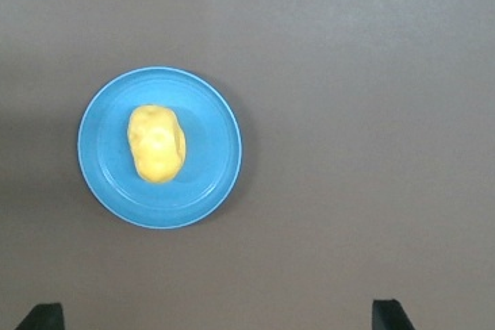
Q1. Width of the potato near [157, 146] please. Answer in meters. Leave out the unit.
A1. 0.06

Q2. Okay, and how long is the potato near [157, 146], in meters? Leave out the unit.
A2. 0.09

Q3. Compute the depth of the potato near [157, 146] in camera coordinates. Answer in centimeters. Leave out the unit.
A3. 59

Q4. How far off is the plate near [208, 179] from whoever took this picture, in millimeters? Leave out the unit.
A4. 648

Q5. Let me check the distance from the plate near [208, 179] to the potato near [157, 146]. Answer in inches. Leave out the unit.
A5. 3

